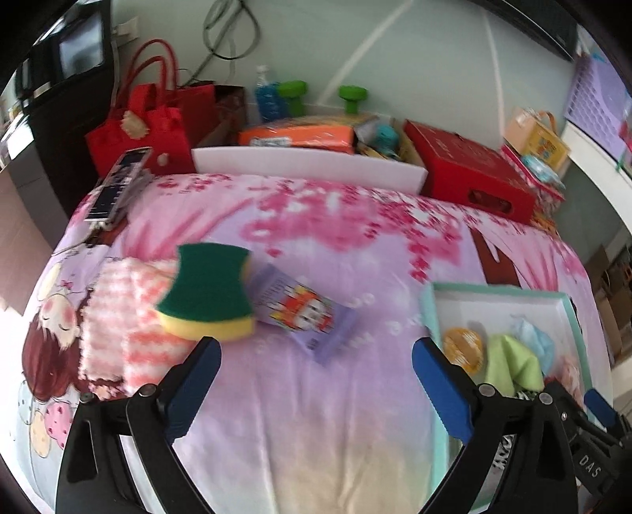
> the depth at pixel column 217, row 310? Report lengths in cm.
Depth: 16.1 centimetres.
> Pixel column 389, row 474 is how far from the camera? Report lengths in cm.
Close to 14.0 centimetres.
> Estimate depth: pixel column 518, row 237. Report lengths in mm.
Estimated at 331 millimetres.
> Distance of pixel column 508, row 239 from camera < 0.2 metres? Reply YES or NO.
NO
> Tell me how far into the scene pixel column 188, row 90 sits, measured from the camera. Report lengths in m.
Around 0.332 metres.
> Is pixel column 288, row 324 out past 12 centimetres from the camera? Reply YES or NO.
YES
